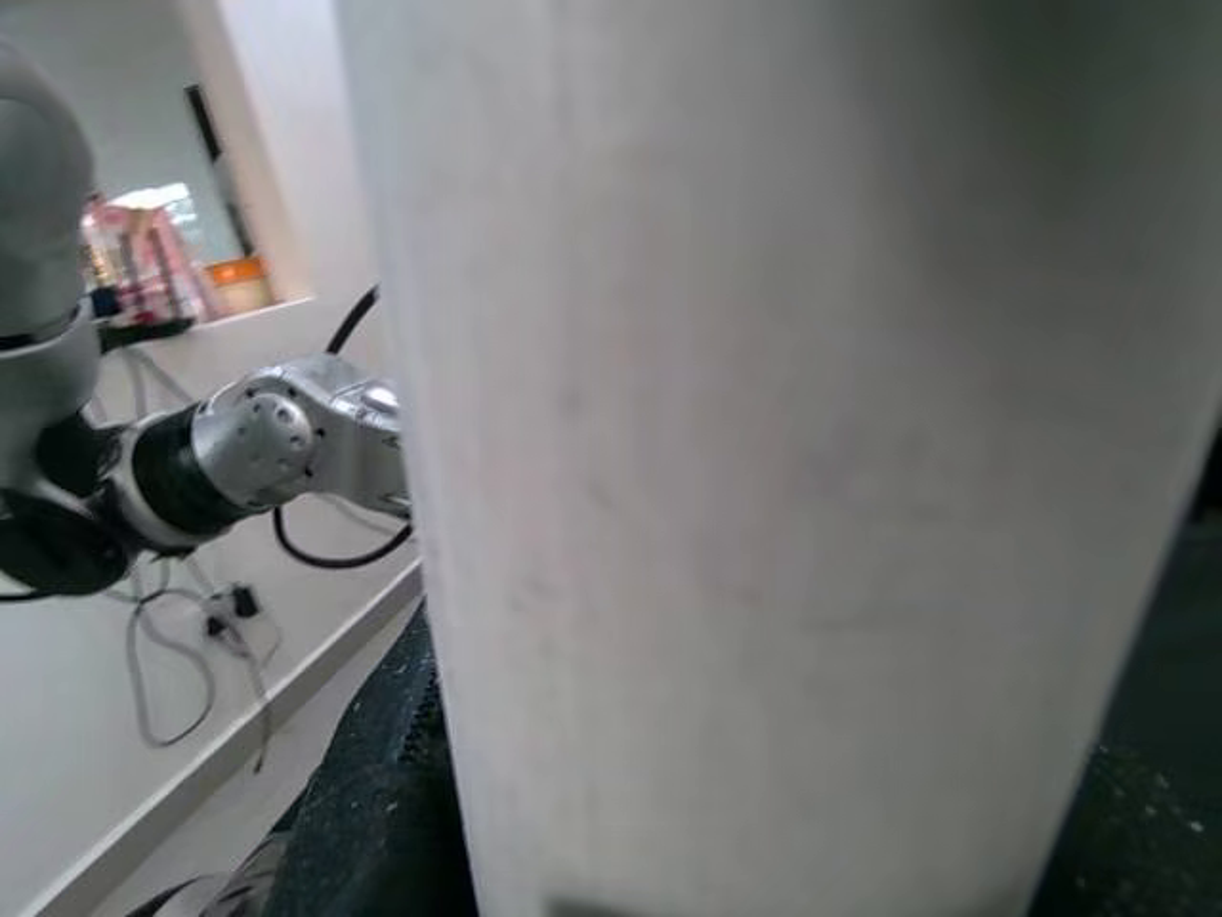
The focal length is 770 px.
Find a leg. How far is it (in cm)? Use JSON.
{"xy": [802, 438], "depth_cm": 4.7}
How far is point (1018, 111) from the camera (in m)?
0.040
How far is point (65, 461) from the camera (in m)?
0.346
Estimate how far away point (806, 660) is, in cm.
5.3
